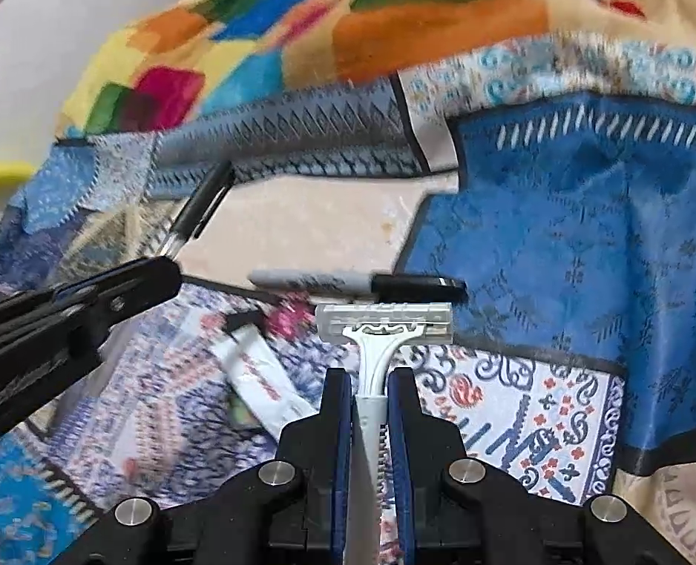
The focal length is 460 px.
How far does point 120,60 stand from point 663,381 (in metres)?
0.789

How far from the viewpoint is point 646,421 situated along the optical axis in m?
0.169

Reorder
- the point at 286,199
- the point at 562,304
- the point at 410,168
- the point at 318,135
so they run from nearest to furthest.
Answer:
1. the point at 562,304
2. the point at 286,199
3. the point at 410,168
4. the point at 318,135

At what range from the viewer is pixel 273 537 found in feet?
0.223

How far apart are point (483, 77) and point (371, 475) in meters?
0.281

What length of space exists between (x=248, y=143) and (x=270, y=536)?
409 mm

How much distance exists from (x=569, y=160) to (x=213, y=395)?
26.1 centimetres

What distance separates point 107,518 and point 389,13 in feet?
1.278

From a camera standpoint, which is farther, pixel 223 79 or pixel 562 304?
pixel 223 79

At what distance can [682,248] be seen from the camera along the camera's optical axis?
8.48 inches

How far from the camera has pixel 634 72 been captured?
0.238m

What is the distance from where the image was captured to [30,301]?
159 mm

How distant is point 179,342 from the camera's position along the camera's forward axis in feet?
0.916

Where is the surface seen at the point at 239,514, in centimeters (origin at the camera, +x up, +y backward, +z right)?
(-3.9, -6.8, -1.8)

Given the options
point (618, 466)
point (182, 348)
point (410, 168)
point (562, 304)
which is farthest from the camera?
point (410, 168)

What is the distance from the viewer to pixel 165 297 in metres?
0.173

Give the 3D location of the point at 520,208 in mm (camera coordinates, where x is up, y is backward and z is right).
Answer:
(41, -243, 97)

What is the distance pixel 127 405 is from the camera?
0.867 feet

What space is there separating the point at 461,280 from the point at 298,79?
0.828 ft

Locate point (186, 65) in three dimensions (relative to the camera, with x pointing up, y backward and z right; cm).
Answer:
(30.6, -57.0, -23.1)

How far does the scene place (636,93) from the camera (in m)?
0.240

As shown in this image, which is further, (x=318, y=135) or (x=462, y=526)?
(x=318, y=135)

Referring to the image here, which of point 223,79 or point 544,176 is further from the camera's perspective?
point 223,79
